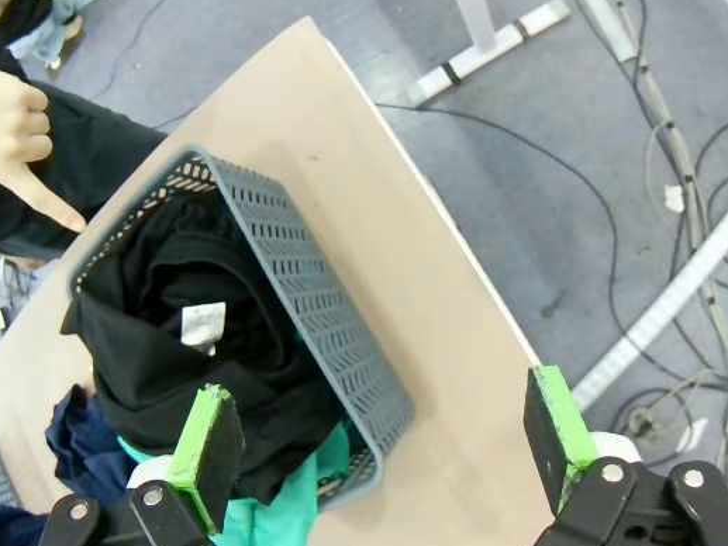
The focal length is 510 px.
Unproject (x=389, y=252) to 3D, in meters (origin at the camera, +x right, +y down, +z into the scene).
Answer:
(0.023, -0.018, 0.462)

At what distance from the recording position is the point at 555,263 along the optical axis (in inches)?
48.37

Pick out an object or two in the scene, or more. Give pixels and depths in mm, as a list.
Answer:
- bottoms (272, 539): 345 mm

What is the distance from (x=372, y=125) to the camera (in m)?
0.46

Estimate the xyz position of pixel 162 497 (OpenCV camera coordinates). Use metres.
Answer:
(-0.042, 0.045, 0.092)

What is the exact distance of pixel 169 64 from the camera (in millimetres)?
1650

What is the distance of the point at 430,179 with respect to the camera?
1.34m

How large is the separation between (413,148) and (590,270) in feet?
1.86

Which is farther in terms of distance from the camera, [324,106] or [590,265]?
[590,265]

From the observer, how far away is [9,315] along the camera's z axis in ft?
6.67

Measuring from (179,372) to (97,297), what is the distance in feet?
0.32

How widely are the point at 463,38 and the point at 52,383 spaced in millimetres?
1263

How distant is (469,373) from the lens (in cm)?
44.1

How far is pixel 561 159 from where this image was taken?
47.76 inches

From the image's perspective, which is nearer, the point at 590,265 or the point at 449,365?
the point at 449,365

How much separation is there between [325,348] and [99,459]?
36.2 centimetres

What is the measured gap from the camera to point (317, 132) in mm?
483

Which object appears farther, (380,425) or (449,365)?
(449,365)
